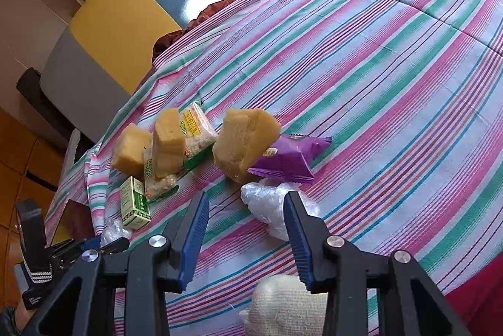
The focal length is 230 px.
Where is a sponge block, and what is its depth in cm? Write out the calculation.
Position in the image: (247, 132)
Edge pixels: (225, 175), (259, 109)
Apparent span = √((259 − 225)² + (175 − 109)²) = 74 px
Real span ≈ 7.4 cm
Distance = focal length × real span ÷ apparent span = 230 × 7.4 ÷ 74 = 23.0 cm
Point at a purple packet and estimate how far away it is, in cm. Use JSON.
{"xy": [287, 160], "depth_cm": 18.3}
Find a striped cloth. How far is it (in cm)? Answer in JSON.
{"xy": [411, 54], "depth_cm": 19.7}
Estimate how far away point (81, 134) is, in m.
1.03
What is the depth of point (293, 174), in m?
0.18
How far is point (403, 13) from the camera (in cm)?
22.5
